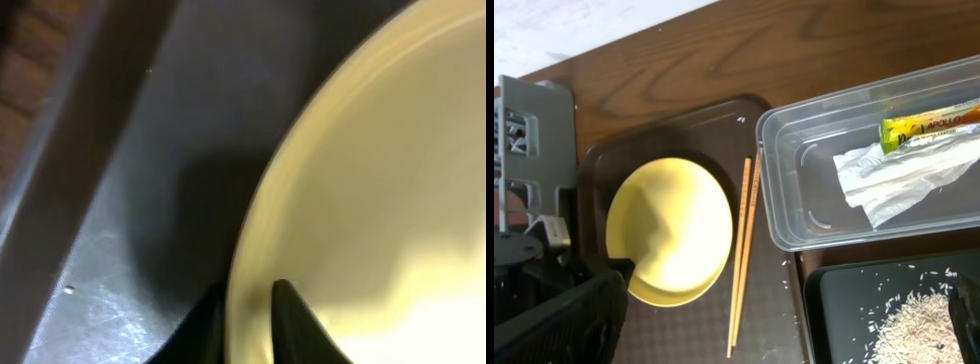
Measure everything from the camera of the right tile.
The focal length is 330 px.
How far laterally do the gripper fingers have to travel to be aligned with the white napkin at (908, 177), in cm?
Right: 12.8 cm.
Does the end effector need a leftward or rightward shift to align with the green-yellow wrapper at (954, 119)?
Right.
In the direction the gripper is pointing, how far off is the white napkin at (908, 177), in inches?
9.5 in.
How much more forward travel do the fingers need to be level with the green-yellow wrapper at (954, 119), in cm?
25.0 cm.
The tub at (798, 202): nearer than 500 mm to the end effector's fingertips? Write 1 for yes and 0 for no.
1
